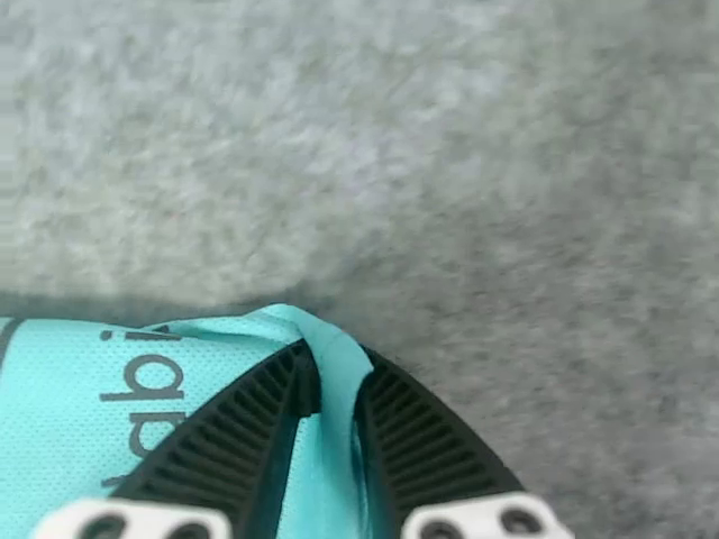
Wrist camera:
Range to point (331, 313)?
Estimated at 12.5 cm.
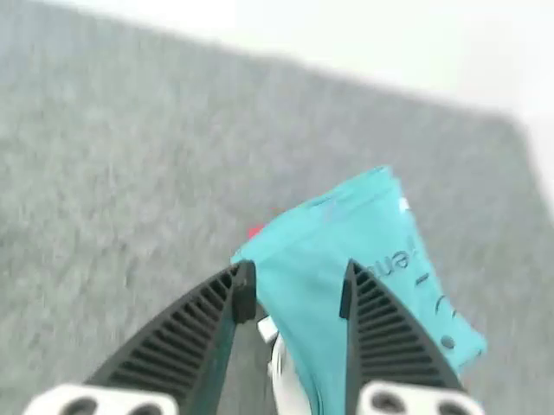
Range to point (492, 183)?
Estimated at 53.8 cm.
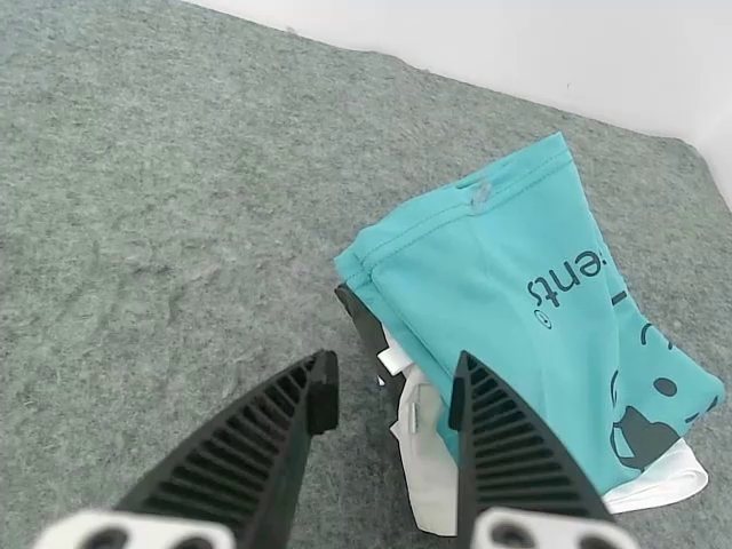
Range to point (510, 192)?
Estimated at 25.8 cm.
